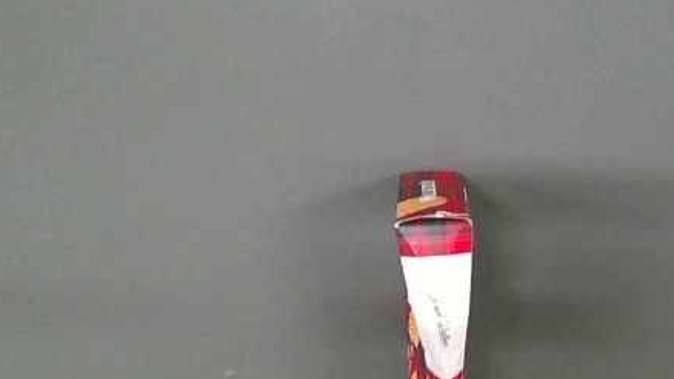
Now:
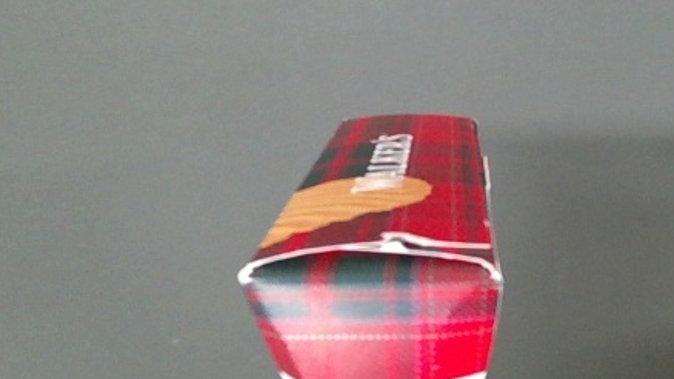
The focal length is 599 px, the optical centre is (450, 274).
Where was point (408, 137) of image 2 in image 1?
moved
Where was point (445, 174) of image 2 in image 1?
moved
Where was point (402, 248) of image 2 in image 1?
moved
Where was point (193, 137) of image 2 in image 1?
[300, 110]
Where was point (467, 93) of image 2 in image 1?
[661, 77]
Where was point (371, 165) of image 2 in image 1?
moved
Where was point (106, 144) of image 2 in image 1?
[184, 111]
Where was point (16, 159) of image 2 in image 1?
[58, 124]
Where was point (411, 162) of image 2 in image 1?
moved
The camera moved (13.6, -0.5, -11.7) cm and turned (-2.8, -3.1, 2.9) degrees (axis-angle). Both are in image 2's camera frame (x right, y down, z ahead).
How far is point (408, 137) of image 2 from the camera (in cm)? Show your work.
Same point in image 1: it moved, so can't triangulate
Depth by eye ≈ 14.5 cm
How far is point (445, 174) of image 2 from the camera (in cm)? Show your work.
Same point in image 1: it moved, so can't triangulate
Depth by eye ≈ 11.9 cm
